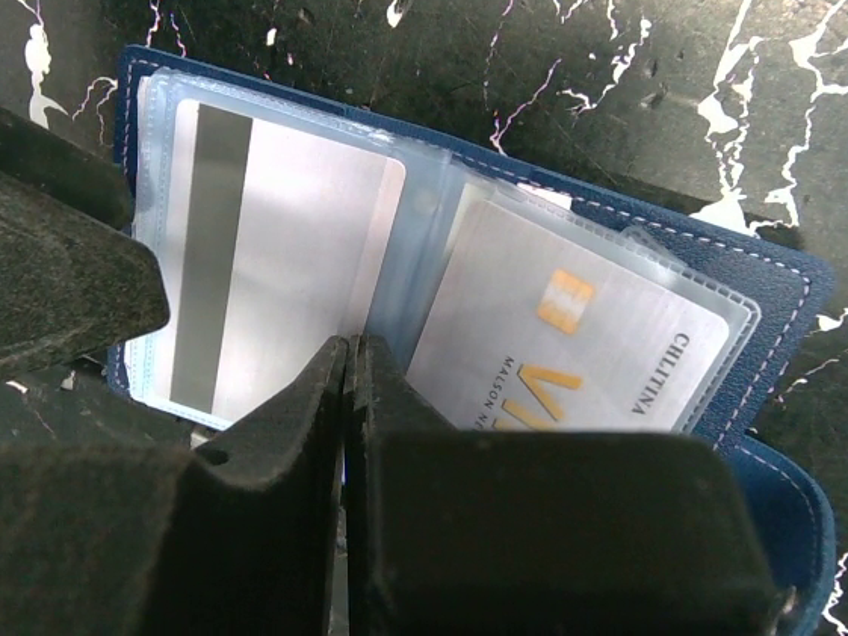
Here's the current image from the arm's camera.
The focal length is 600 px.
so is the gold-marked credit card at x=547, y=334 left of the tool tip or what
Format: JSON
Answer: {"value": false}
